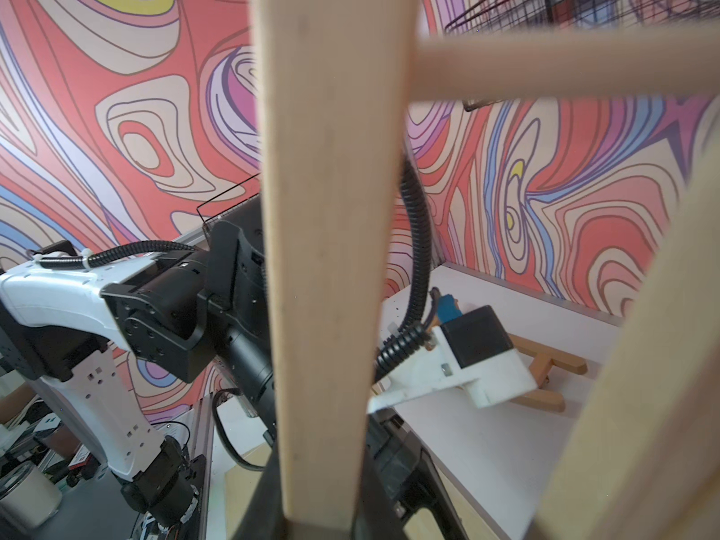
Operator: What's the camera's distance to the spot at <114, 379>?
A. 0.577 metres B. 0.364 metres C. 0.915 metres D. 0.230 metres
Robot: B. 0.364 metres
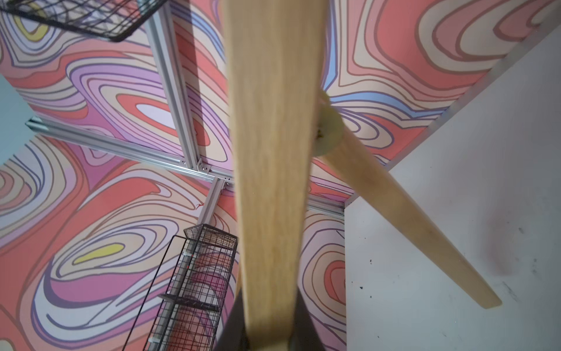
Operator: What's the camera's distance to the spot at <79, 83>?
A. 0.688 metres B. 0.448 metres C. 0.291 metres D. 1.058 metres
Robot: B. 0.448 metres
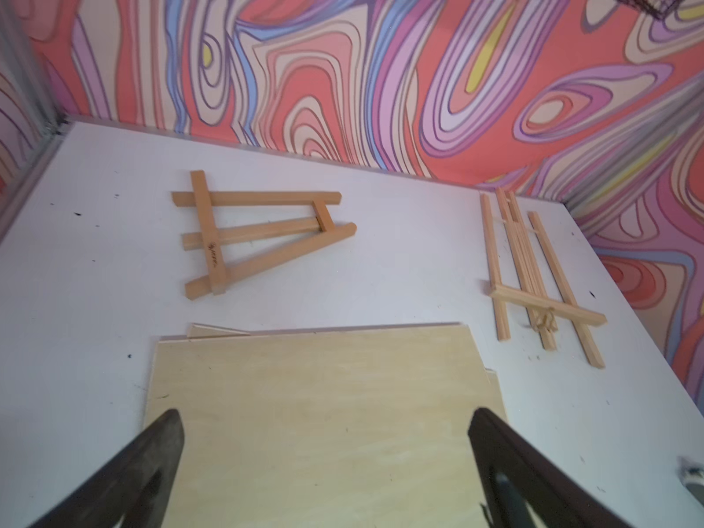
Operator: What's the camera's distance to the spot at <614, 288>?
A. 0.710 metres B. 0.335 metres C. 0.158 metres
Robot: A. 0.710 metres
